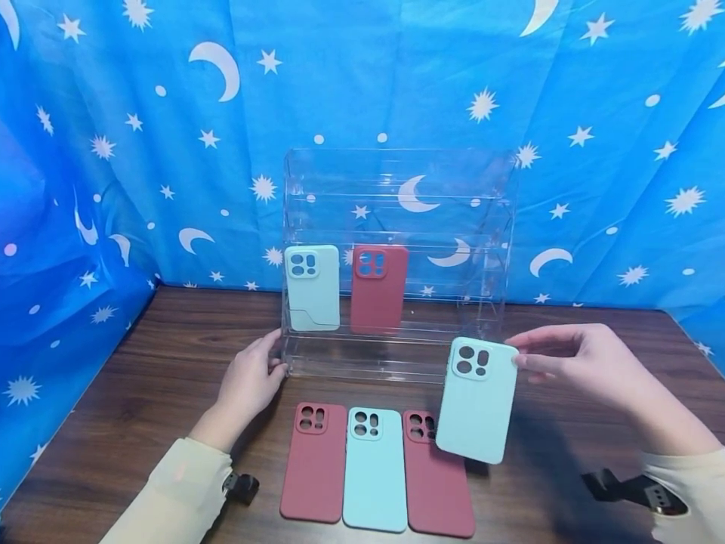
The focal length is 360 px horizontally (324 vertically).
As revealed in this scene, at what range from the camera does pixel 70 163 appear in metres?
0.468

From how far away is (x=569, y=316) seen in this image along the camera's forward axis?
2.533 ft

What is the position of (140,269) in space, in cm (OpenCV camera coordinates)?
(-44.5, -0.6, 68.0)

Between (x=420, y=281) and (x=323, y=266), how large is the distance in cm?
26.2

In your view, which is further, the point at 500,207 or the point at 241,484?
the point at 500,207

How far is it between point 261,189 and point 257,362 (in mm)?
302

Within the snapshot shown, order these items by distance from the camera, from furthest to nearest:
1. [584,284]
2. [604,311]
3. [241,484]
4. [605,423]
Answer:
[604,311]
[584,284]
[605,423]
[241,484]

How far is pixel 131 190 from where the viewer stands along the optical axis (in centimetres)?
57.6

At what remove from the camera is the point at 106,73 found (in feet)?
1.520

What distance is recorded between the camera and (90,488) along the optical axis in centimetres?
43.6

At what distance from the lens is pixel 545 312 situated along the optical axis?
78.0cm

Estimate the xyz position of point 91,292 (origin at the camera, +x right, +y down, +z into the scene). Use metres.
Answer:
(-0.388, 0.033, 0.477)

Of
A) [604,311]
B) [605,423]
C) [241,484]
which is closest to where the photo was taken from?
[241,484]

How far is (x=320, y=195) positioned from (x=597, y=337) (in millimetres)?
414

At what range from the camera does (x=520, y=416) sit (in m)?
0.541

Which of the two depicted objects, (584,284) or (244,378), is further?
(584,284)

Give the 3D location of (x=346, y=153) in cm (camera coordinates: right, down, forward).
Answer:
(-2.4, -19.6, 53.9)

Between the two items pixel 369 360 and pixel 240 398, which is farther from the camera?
pixel 369 360

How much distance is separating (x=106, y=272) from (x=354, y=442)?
460mm

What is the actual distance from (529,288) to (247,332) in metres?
0.532

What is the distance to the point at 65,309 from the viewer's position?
44.2cm

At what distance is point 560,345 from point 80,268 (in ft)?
2.005

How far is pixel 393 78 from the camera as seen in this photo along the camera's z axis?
0.457m
